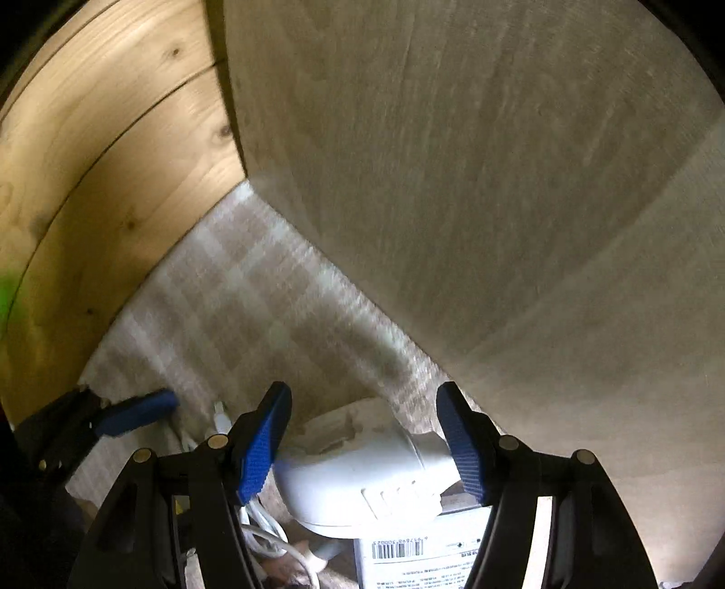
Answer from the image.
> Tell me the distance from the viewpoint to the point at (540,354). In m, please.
0.090
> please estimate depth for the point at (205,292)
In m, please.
0.158
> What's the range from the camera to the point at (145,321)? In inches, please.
6.1
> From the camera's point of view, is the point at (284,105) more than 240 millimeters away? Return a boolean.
false
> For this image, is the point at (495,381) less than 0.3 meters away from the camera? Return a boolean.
true
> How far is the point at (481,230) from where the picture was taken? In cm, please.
8.1
